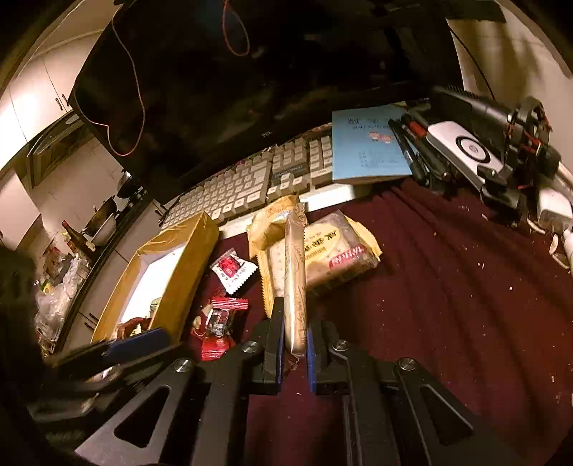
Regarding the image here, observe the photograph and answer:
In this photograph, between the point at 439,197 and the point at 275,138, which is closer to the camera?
the point at 439,197

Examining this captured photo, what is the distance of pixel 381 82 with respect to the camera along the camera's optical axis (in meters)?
0.246

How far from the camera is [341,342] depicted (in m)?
0.083

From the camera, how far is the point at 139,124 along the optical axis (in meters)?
0.306

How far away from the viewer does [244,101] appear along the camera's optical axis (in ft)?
0.986

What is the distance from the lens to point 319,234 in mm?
189

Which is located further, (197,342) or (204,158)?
(204,158)

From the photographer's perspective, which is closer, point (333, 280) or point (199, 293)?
point (333, 280)

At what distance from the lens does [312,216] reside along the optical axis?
24.7cm

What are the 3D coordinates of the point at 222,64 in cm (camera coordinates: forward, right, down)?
(24.3, -10.8, -28.1)

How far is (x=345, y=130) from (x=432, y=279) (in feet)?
0.740

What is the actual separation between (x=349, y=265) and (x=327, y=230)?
43mm

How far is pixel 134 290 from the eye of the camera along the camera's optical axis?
0.353 m

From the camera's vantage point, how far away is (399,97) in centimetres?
25.9

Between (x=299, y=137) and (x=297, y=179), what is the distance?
0.384 ft

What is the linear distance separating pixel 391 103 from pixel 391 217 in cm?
22.3

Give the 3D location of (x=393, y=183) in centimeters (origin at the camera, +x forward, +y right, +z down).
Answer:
(21.1, 10.8, -6.6)

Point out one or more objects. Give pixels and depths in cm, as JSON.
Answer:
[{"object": "small red candies", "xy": [218, 326], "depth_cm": 17.4}, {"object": "maroon cloth", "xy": [448, 287], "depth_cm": 11.9}, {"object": "long cheese biscuit pack", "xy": [295, 283], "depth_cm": 10.4}, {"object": "flat cracker pack", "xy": [333, 258], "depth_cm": 16.2}]
